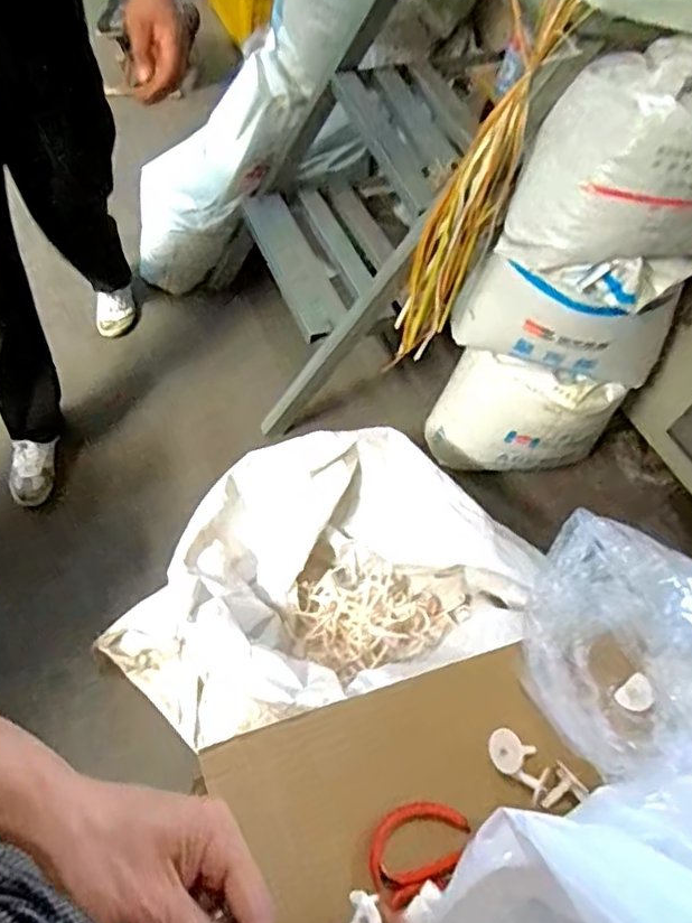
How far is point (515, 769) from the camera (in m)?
0.563
